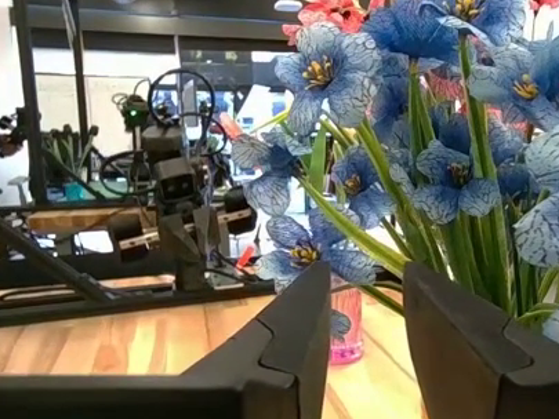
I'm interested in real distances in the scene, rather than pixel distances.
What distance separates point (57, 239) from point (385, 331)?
1439mm

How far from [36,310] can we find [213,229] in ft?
1.09

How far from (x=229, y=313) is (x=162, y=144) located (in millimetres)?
279

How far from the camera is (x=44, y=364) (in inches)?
23.05

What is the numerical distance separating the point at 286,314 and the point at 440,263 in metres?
0.07

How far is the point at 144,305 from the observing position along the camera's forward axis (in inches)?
29.48

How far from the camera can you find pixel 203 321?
0.69 metres

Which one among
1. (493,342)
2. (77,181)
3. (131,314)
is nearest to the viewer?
(493,342)

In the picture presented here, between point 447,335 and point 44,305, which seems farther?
point 44,305

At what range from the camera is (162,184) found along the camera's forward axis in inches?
23.18

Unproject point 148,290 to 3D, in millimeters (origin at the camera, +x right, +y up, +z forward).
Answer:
(-216, -135, 782)

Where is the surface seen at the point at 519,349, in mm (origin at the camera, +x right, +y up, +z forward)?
(34, -20, 60)

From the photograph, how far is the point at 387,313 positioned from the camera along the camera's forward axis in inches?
26.97

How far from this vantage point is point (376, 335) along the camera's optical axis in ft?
2.00

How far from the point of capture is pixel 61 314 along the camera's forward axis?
0.73 m

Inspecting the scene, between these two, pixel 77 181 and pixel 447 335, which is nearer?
pixel 447 335

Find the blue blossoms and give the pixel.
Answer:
(544, 171)

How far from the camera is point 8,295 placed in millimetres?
774
